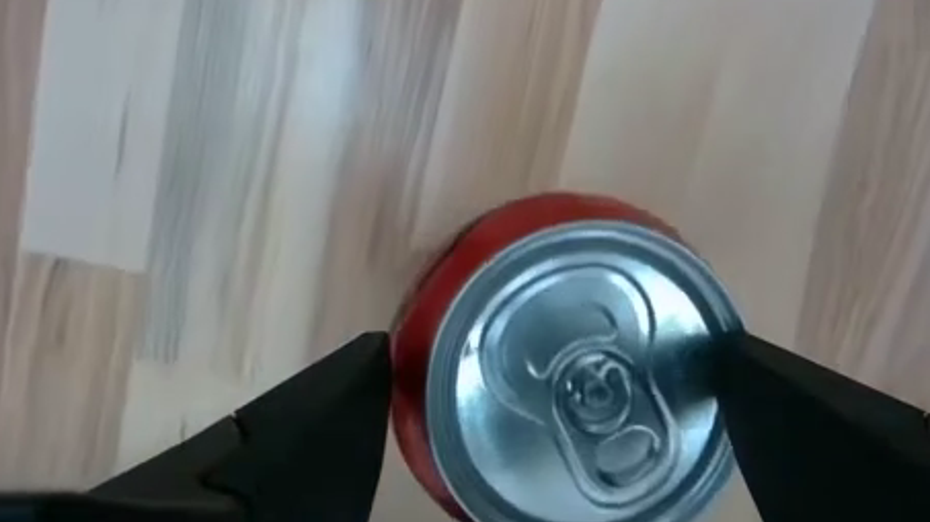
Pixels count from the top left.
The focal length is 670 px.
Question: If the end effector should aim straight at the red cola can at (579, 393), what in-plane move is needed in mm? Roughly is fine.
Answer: Right by 4 mm, down by 2 mm.

